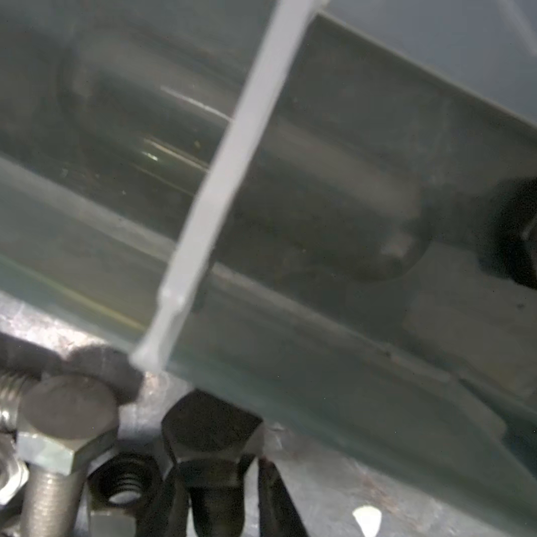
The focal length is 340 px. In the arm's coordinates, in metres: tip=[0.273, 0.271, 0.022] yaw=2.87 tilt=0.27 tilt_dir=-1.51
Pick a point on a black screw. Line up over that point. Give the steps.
Black screw: pixel (212, 440)
Going straight down, the gripper lands at: (217, 486)
Offset right in the image ≈ 0.000 m
Offset up in the image ≈ 0.016 m
Image right, in the arm's axes = (cos(yaw), sin(yaw)) = (cos(2.87), sin(2.87)) = (-0.963, 0.268)
Image up, in the arm's axes = (-sin(yaw), cos(yaw)) = (-0.268, -0.963)
Move = offset right · image right + offset up · image up = 0.000 · (-0.963, 0.268) + 0.016 · (-0.268, -0.963) = (-0.004, -0.015) m
Target = tip + move = (0.273, 0.271) + (-0.004, -0.015) = (0.269, 0.256) m
Length of the move = √((-0.004)² + (-0.015)²) = 0.016 m
Lined up before moving (within 0.02 m)? 0.016 < 0.02, so yes
